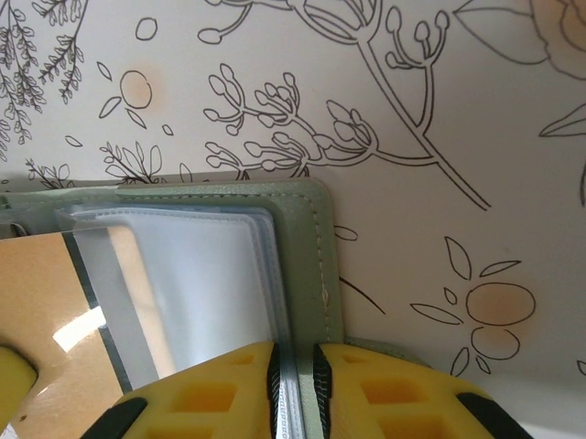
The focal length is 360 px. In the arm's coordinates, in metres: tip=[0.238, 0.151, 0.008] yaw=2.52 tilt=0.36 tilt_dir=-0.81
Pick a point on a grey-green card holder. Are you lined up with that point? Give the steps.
Grey-green card holder: pixel (307, 238)
Going straight down, the gripper lands at: (300, 355)
Error right in the image ≈ 0.002 m
Error up in the image ≈ 0.033 m
Image right, in the arm's axes = (cos(yaw), sin(yaw)) = (cos(2.52), sin(2.52)) = (-0.813, 0.582)
Image up, in the arm's axes = (-sin(yaw), cos(yaw)) = (-0.582, -0.813)
Move = error right × image right + error up × image up = 0.002 × (-0.813, 0.582) + 0.033 × (-0.582, -0.813) = (-0.021, -0.026) m
Target = tip + move = (0.238, 0.151) + (-0.021, -0.026) = (0.217, 0.125) m
Distance to move = √((-0.021)² + (-0.026)²) = 0.033 m
Lined up (within 0.02 m)? 0.033 ≥ 0.02, so no
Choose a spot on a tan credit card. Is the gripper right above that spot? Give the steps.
Tan credit card: pixel (41, 310)
Going straight down, the gripper lands at: (300, 355)
Error right in the image ≈ -0.074 m
Error up in the image ≈ 0.007 m
Image right, in the arm's axes = (cos(yaw), sin(yaw)) = (cos(2.52), sin(2.52)) = (-0.813, 0.582)
Image up, in the arm's axes = (-sin(yaw), cos(yaw)) = (-0.582, -0.813)
Move = error right × image right + error up × image up = -0.074 × (-0.813, 0.582) + 0.007 × (-0.582, -0.813) = (0.056, -0.049) m
Target = tip + move = (0.238, 0.151) + (0.056, -0.049) = (0.294, 0.102) m
Distance to move = √(0.056² + (-0.049)²) = 0.074 m
Lined up (within 0.02 m)? 0.074 ≥ 0.02, so no
